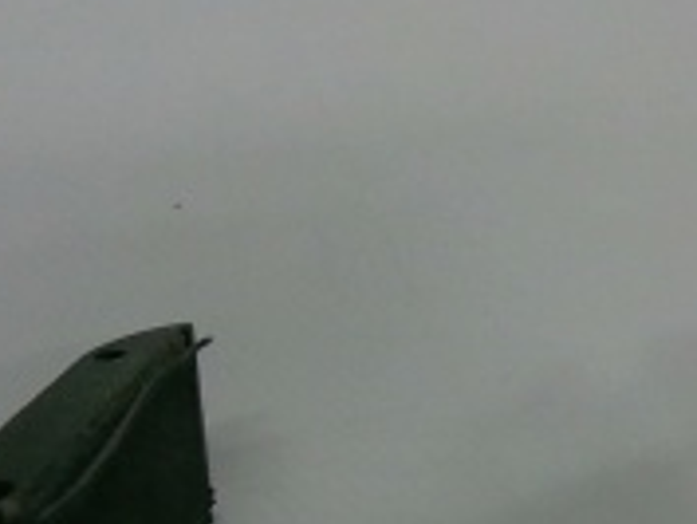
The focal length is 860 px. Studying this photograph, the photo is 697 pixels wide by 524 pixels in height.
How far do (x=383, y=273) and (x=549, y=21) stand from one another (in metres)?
0.072

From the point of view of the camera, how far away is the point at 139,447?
0.077m

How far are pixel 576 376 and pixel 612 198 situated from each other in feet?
0.121

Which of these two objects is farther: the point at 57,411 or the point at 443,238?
the point at 443,238

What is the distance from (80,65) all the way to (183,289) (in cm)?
4.5

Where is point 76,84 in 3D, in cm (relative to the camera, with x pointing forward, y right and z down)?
(14.1, -4.1, -2.7)

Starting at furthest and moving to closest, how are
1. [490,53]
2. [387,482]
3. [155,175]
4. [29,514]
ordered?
[490,53], [155,175], [387,482], [29,514]

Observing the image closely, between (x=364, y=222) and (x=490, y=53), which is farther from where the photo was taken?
(x=490, y=53)

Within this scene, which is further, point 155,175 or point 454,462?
point 155,175

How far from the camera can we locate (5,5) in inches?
5.85

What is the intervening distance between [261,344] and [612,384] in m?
0.051

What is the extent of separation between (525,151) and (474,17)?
3.4cm

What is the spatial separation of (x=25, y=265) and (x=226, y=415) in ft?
0.113

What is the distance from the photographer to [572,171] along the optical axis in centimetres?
14.6

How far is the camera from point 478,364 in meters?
0.121

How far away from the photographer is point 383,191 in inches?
5.41

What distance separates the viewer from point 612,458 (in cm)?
11.5

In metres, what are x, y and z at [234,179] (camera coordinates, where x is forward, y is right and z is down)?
(0.135, -0.017, -0.012)

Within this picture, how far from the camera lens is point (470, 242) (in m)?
0.134

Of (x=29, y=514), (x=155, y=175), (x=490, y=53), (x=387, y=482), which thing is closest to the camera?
(x=29, y=514)

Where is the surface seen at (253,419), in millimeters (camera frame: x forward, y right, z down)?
(112, -12, 20)

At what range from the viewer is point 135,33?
0.490 ft

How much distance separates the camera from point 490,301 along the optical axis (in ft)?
0.419
